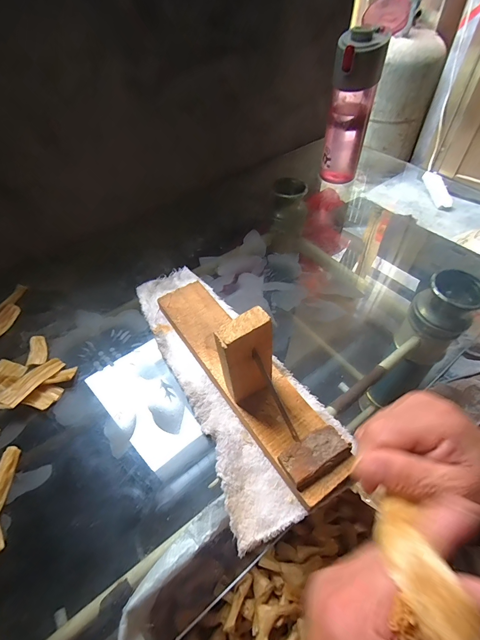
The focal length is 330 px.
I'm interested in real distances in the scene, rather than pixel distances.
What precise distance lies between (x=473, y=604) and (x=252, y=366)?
18.5 centimetres

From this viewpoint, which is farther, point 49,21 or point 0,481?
point 49,21

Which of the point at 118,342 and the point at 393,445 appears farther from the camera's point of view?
the point at 118,342

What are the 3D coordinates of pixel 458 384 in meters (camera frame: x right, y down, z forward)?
(0.398, 0.118, 0.599)

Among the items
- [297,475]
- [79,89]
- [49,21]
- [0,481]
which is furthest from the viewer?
[79,89]

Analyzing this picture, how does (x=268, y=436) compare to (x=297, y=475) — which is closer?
(x=297, y=475)

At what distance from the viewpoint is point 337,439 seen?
0.279 meters

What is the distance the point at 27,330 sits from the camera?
0.410 meters

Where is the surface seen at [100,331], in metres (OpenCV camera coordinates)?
(-0.173, 0.014, 0.406)

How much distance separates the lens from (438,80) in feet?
4.193

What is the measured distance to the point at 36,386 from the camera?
1.126 ft

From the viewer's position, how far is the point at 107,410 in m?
0.340

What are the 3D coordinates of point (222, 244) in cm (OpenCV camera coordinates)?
(-2.7, -11.8, 50.8)

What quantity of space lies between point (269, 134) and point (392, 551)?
67.3 cm

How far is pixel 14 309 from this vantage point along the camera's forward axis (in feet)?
1.403

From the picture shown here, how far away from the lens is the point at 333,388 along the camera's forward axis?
32.23 inches

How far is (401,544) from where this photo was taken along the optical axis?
15.5 centimetres

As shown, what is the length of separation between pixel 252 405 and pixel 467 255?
57.2cm

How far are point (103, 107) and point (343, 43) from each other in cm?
34.7

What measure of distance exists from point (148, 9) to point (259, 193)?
29.1 cm

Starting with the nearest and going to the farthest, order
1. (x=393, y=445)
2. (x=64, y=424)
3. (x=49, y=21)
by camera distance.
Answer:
(x=393, y=445)
(x=64, y=424)
(x=49, y=21)

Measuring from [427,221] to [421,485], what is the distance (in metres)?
1.435

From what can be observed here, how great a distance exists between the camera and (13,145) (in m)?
0.407
